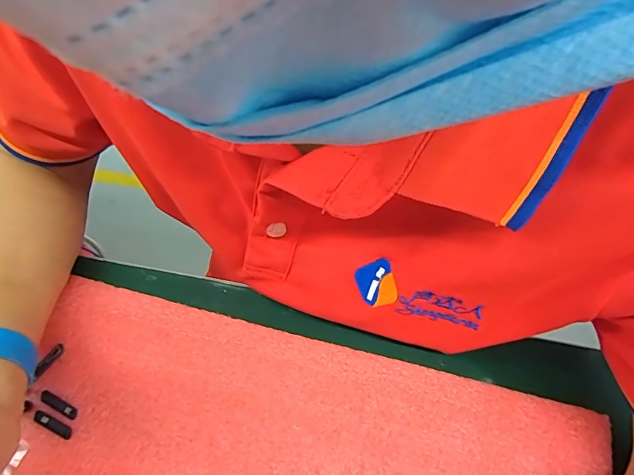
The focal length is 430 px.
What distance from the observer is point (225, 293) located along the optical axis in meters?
0.299

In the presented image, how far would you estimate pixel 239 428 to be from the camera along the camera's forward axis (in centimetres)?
24.2

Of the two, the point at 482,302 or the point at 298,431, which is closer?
the point at 482,302

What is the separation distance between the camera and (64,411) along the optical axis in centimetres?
24.2

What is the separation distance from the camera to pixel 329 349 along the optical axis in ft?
0.889

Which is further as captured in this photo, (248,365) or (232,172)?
(248,365)

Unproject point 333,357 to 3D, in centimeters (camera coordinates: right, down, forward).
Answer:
(1.0, 7.7, 26.8)

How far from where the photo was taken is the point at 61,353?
26.0 centimetres

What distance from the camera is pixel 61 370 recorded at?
255 mm

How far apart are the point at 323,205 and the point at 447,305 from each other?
0.299ft

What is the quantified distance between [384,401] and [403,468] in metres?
0.038

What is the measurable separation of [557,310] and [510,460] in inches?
3.93

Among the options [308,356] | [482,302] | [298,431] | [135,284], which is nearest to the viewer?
[482,302]

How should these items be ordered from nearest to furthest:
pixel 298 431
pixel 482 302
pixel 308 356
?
1. pixel 482 302
2. pixel 298 431
3. pixel 308 356

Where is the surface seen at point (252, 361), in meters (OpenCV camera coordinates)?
(-0.042, 0.080, 0.265)

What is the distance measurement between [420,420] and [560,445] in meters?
0.082

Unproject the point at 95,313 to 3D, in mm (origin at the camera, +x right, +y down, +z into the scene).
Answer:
(-150, 52, 277)

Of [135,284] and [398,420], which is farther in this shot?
[135,284]

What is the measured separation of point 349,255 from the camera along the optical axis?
24.2 cm

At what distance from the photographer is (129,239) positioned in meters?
0.722

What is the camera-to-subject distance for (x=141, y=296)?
0.934 feet

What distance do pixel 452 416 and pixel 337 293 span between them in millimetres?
101

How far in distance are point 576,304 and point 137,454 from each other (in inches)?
9.62
